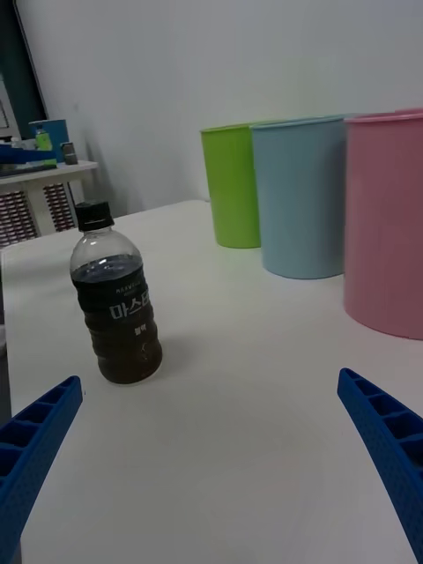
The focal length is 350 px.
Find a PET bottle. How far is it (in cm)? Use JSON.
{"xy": [116, 294], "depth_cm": 31.1}
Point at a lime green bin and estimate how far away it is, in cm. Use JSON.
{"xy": [232, 183], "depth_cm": 62.8}
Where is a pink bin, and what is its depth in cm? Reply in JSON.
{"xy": [388, 220], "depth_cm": 33.3}
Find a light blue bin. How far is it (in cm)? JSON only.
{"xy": [300, 194], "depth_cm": 47.1}
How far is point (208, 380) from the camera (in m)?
0.35
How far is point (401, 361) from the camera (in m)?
0.34
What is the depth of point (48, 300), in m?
0.57
